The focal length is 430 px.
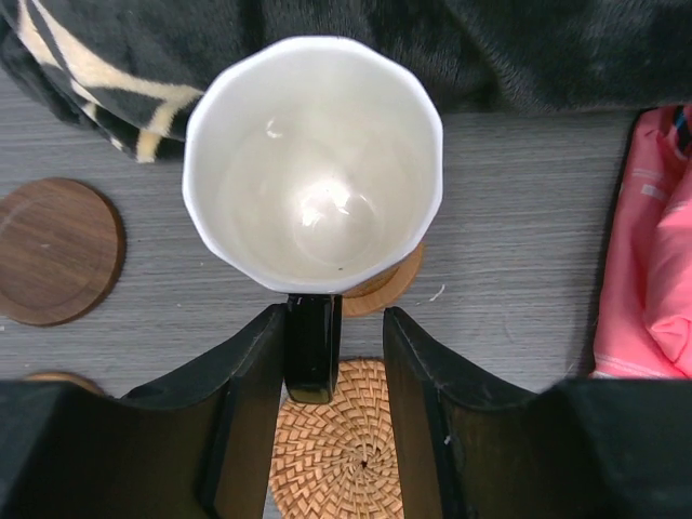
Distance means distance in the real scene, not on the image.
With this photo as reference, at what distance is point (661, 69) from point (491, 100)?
6.8 cm

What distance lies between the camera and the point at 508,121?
25.4 cm

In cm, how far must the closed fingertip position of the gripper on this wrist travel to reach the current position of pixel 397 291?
9.4

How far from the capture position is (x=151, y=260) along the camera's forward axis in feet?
0.827

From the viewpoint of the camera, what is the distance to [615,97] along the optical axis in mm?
179

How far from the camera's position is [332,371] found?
0.140 meters

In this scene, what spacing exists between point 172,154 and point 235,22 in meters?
0.113

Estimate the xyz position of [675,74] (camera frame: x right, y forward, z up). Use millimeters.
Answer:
(139, 174, 79)

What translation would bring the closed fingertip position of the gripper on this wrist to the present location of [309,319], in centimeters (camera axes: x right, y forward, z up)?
(-0.8, -0.9, 0.0)

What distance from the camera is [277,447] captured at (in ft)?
0.751

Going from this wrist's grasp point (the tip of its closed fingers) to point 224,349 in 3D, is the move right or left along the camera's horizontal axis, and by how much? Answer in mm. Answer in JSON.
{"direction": "left", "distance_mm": 25}

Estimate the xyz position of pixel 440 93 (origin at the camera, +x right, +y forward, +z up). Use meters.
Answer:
(0.046, 0.193, 0.078)

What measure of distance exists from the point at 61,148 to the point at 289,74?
215mm

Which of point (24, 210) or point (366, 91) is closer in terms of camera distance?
point (366, 91)

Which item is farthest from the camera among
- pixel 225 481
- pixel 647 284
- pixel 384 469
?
pixel 384 469

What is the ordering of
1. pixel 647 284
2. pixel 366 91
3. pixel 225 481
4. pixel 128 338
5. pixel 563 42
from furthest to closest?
pixel 128 338
pixel 647 284
pixel 563 42
pixel 366 91
pixel 225 481

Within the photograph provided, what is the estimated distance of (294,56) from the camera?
0.395 feet

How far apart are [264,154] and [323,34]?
6.1 centimetres

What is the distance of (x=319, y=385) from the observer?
0.453 feet

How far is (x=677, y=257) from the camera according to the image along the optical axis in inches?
7.33

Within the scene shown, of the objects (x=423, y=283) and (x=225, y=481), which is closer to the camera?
(x=225, y=481)

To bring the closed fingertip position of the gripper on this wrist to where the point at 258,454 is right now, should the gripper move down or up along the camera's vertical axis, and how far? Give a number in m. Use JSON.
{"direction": "down", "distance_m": 0.027}

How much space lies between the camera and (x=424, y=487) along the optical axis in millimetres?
77

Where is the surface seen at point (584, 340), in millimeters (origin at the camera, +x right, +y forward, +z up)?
(136, 234, -42)

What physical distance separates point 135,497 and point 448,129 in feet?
0.818

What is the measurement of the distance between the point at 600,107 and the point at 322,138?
0.132 metres

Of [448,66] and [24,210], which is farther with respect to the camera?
[24,210]
